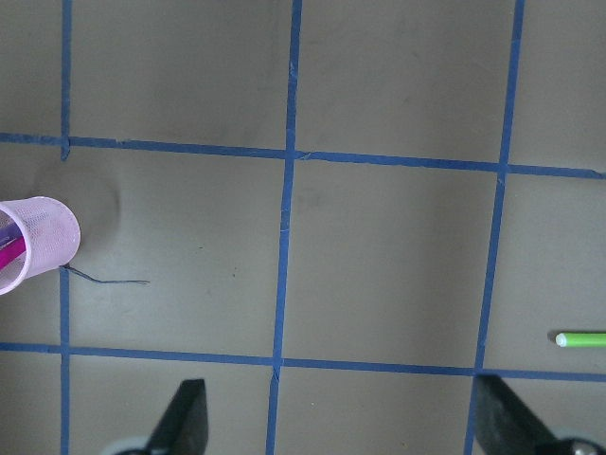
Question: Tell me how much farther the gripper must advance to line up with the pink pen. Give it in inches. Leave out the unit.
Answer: 11.7

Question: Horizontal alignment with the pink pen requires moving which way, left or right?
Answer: left

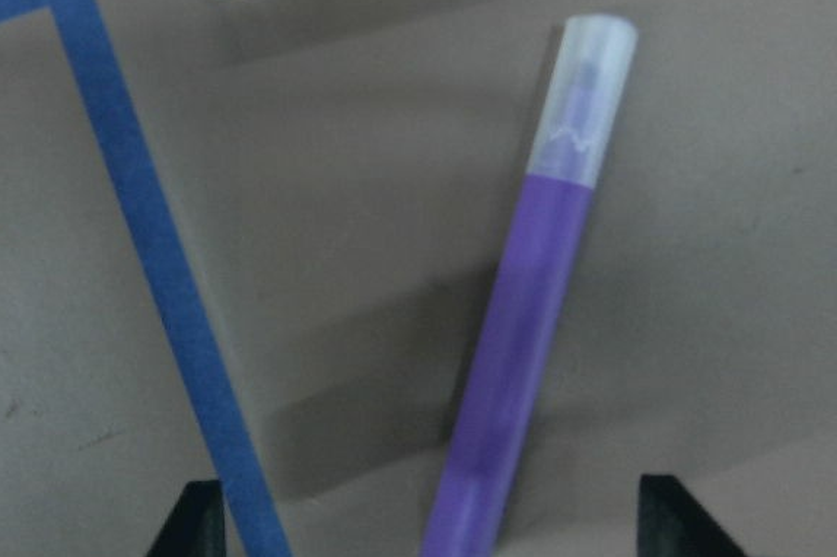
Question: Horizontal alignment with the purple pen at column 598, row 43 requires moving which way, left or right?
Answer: right

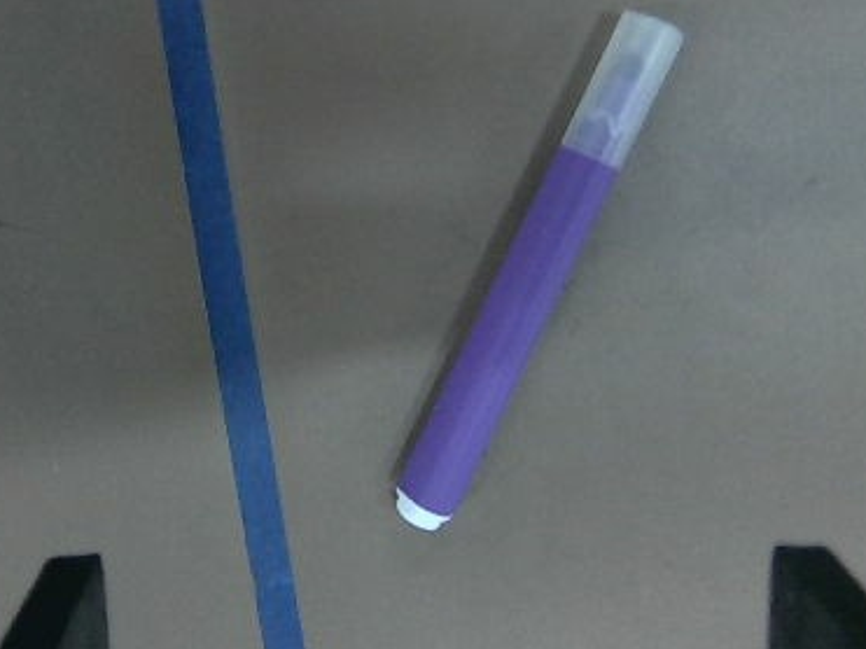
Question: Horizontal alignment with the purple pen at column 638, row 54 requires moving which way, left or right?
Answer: right

